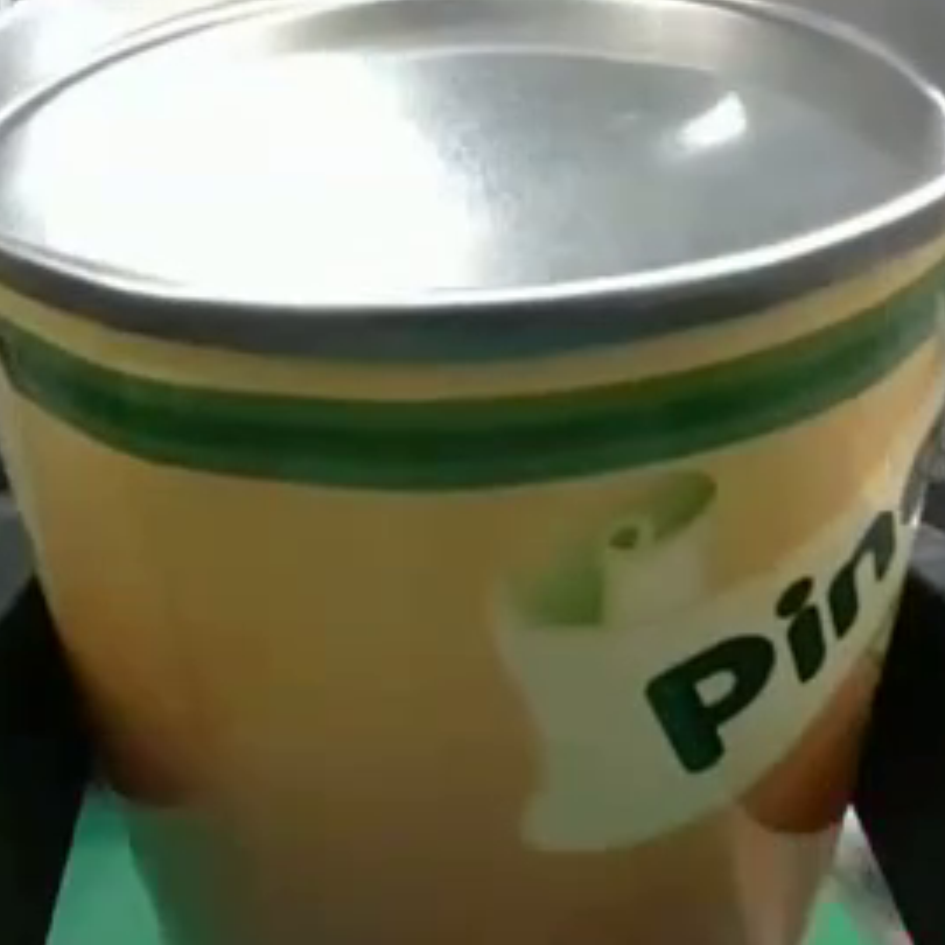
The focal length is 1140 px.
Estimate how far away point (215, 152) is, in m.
0.085
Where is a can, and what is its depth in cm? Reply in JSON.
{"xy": [456, 204], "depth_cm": 8.0}
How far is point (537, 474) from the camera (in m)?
0.060
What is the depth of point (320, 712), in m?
0.070
